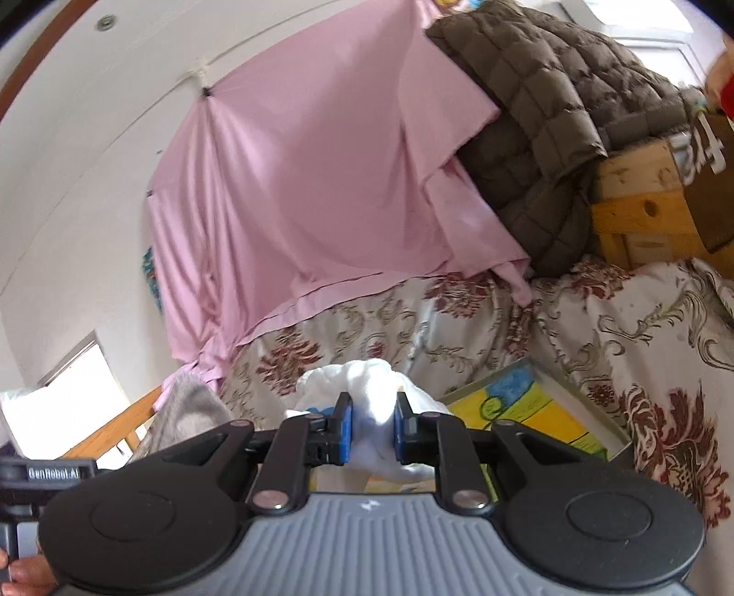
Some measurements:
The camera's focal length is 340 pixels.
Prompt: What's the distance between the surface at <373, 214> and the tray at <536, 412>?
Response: I get 73.1 centimetres.

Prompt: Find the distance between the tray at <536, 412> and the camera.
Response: 36.4 centimetres, roughly.

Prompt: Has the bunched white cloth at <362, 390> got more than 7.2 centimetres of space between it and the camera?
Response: Yep.

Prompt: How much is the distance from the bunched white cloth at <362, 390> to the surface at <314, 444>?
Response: About 4.9 centimetres apart.

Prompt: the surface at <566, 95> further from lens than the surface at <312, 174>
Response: Nope.

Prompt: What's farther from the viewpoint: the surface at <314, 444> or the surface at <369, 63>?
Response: That would be the surface at <369, 63>.

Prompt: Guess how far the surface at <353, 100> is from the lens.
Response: The depth is 90.9 centimetres.

